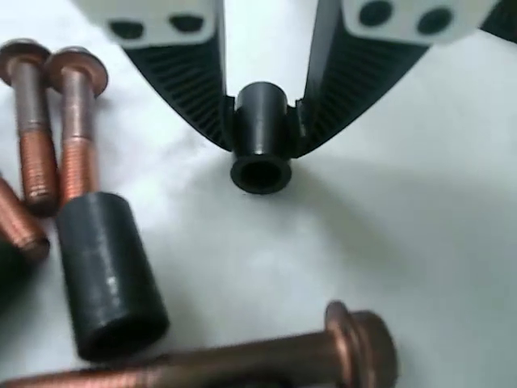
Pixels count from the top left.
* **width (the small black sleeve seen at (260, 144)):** 2 centimetres.
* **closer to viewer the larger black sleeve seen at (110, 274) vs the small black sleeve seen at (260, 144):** The larger black sleeve.
